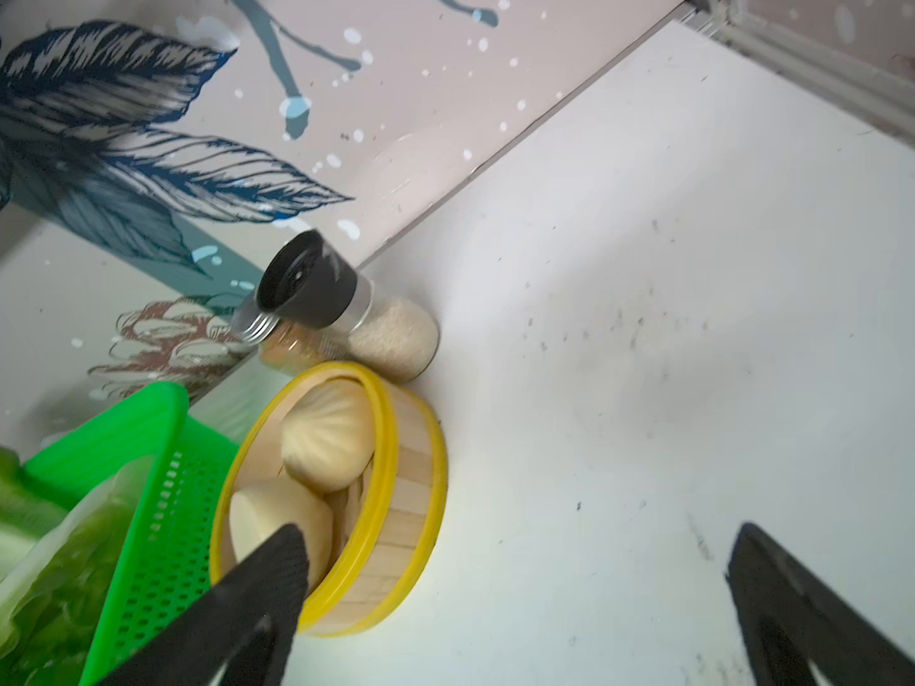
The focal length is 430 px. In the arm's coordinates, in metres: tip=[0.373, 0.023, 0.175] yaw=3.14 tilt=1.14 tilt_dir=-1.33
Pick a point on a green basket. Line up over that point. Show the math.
Green basket: pixel (159, 581)
Where the gripper would land: (672, 591)
Gap right in the image ≈ -0.335 m
Gap up in the image ≈ 0.006 m
Image right, in the arm's axes = (cos(yaw), sin(yaw)) = (cos(3.14), sin(3.14)) = (-1.000, 0.002)
Image up, in the arm's axes = (-sin(yaw), cos(yaw)) = (-0.002, -1.000)
Move = gap right · image right + gap up · image up = -0.335 · (-1.000, 0.002) + 0.006 · (-0.002, -1.000) = (0.335, -0.007) m
Goal = tip + move = (0.373, 0.023) + (0.335, -0.007) = (0.708, 0.016) m
Distance to move = √(0.335² + (-0.007)²) = 0.335 m
Already lined up (within 0.02 m)? 0.335 ≥ 0.02, so no
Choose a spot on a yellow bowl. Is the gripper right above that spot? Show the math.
Yellow bowl: pixel (370, 579)
Where the gripper would land: (672, 591)
Gap right in the image ≈ -0.164 m
Gap up in the image ≈ 0.006 m
Image right, in the arm's axes = (cos(yaw), sin(yaw)) = (cos(3.14), sin(3.14)) = (-1.000, 0.002)
Image up, in the arm's axes = (-sin(yaw), cos(yaw)) = (-0.002, -1.000)
Move = gap right · image right + gap up · image up = -0.164 · (-1.000, 0.002) + 0.006 · (-0.002, -1.000) = (0.164, -0.006) m
Goal = tip + move = (0.373, 0.023) + (0.164, -0.006) = (0.537, 0.017) m
Distance to move = √(0.164² + (-0.006)²) = 0.164 m
Lined up (within 0.02 m)? 0.164 ≥ 0.02, so no
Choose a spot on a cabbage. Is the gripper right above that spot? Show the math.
Cabbage: pixel (24, 640)
Where the gripper would land: (672, 591)
Gap right in the image ≈ -0.398 m
Gap up in the image ≈ -0.025 m
Image right, in the arm's axes = (cos(yaw), sin(yaw)) = (cos(3.14), sin(3.14)) = (-1.000, 0.002)
Image up, in the arm's axes = (-sin(yaw), cos(yaw)) = (-0.002, -1.000)
Move = gap right · image right + gap up · image up = -0.398 · (-1.000, 0.002) + (-0.025) · (-0.002, -1.000) = (0.398, 0.024) m
Goal = tip + move = (0.373, 0.023) + (0.398, 0.024) = (0.771, 0.047) m
Distance to move = √(0.398² + 0.024²) = 0.399 m
Lined up (within 0.02 m)? 0.399 ≥ 0.02, so no
